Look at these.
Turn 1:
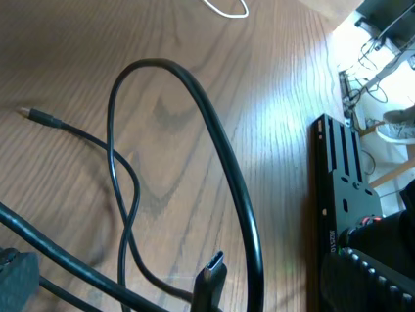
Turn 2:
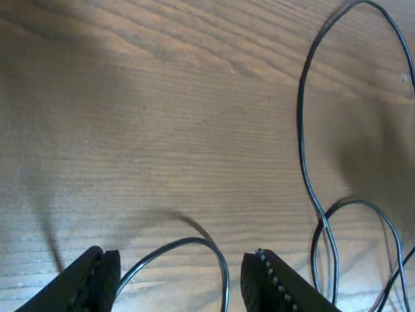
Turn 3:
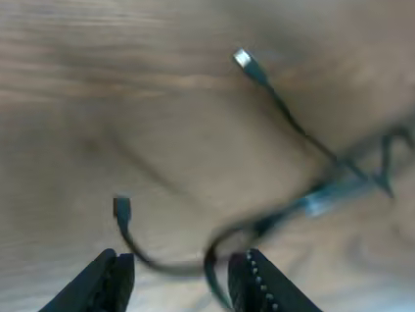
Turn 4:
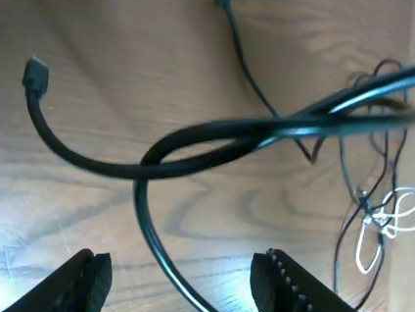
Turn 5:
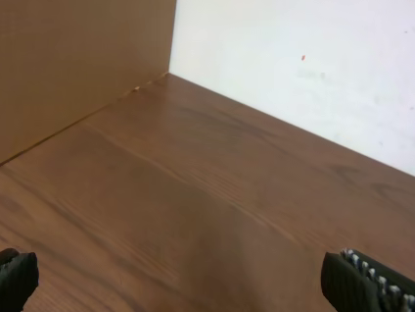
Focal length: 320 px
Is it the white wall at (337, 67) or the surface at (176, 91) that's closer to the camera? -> the white wall at (337, 67)
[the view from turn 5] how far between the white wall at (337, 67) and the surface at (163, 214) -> 49.0 centimetres
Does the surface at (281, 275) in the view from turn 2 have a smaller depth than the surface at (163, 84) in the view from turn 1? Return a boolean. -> true
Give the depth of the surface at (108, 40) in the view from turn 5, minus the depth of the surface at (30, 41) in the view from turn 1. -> 36.3 centimetres
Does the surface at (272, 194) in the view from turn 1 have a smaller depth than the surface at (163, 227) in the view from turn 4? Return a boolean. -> false
